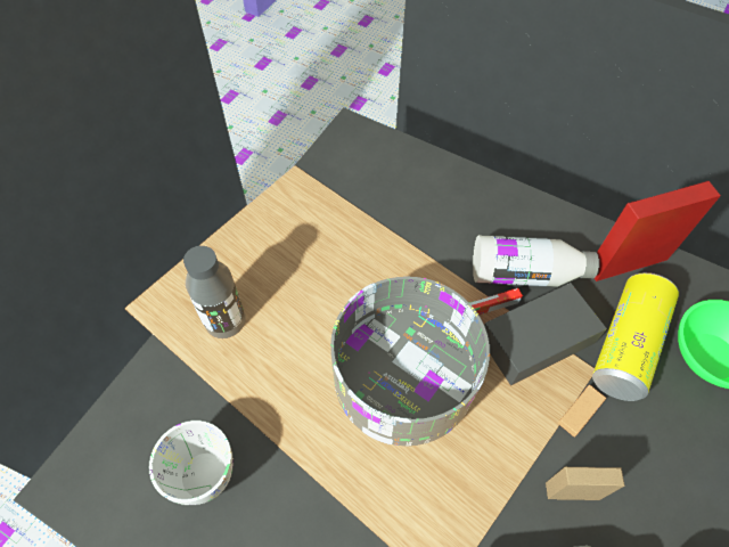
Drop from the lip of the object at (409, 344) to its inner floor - 7.0 cm
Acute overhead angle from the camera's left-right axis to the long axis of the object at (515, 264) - 3 degrees
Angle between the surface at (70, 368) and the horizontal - 90 degrees
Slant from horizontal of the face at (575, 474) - 0 degrees
